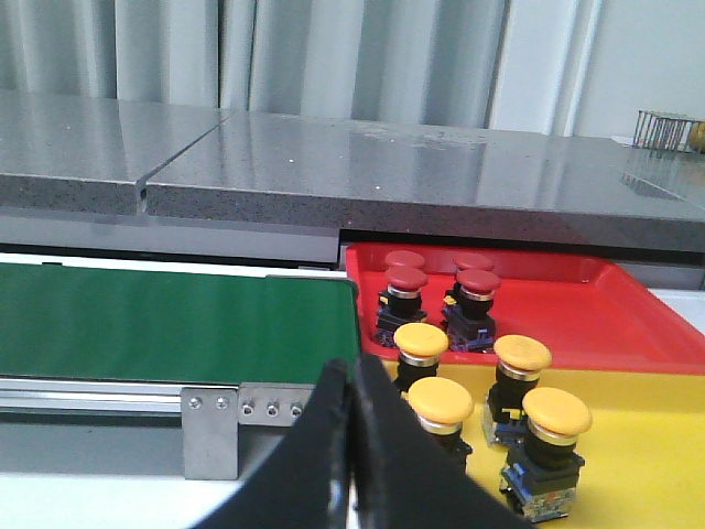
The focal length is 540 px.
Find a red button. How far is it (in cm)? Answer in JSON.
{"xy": [404, 278], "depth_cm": 46.0}
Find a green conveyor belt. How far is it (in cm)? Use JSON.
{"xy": [86, 324], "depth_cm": 36.9}
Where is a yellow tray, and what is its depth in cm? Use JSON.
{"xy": [642, 474], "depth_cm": 37.2}
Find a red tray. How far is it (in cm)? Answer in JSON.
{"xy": [578, 303], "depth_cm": 61.4}
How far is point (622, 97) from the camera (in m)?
1.21
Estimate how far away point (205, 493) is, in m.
0.33
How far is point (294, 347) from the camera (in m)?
0.36
